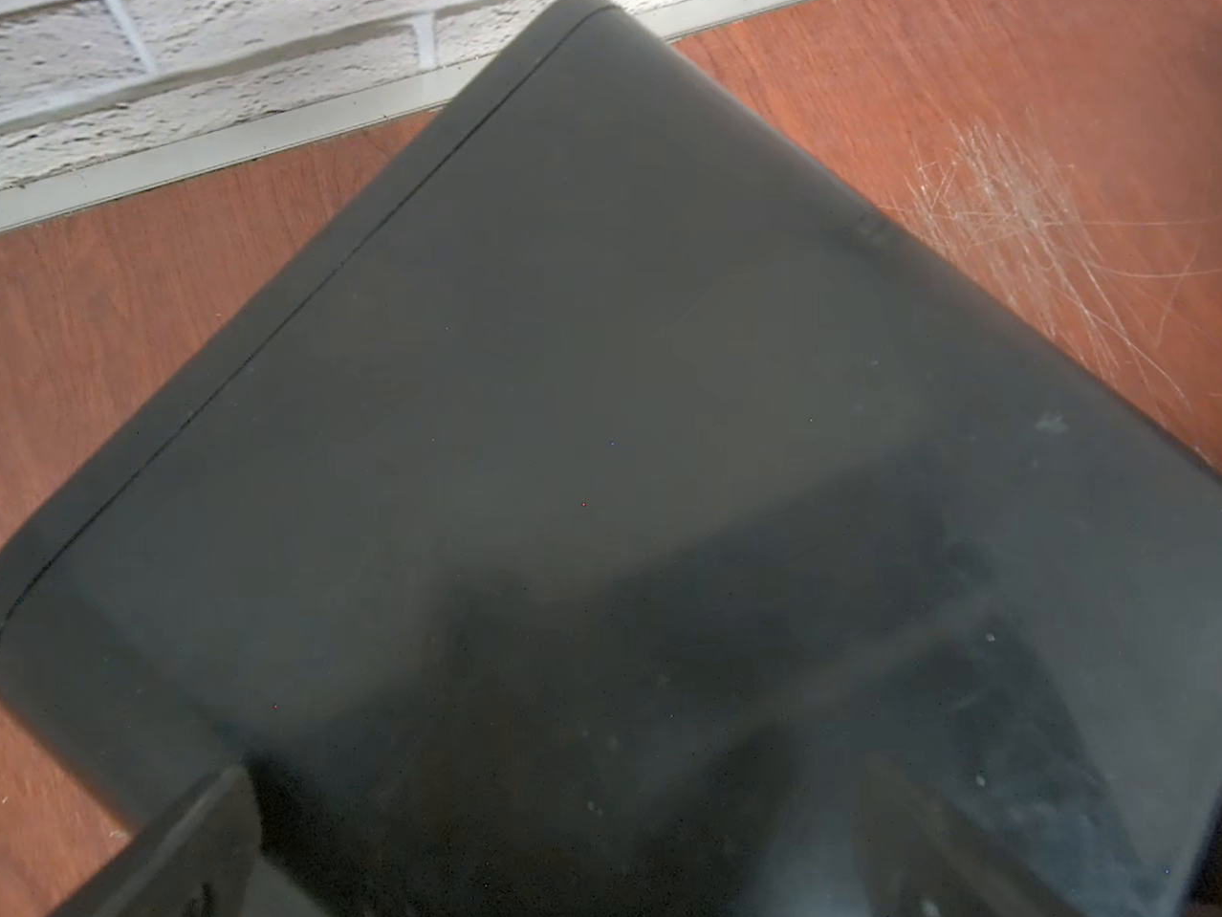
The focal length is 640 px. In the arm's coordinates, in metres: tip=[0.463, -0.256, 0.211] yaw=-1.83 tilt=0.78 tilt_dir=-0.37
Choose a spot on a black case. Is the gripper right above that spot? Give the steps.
Black case: pixel (621, 515)
Where the gripper would land: (558, 776)
Error right in the image ≈ 0.012 m
Error up in the image ≈ 0.039 m
Image right, in the arm's axes = (cos(yaw), sin(yaw)) = (cos(-1.83), sin(-1.83)) = (-0.256, -0.967)
Image up, in the arm's axes = (-sin(yaw), cos(yaw)) = (0.967, -0.256)
Move = error right * image right + error up * image up = 0.012 * (-0.256, -0.967) + 0.039 * (0.967, -0.256) = (0.035, -0.022) m
Target = tip + move = (0.463, -0.256) + (0.035, -0.022) = (0.498, -0.278) m
Distance to move = sqrt(0.035^2 + (-0.022)^2) = 0.041 m
Lined up (within 0.02 m)? 0.041 >= 0.02, so no
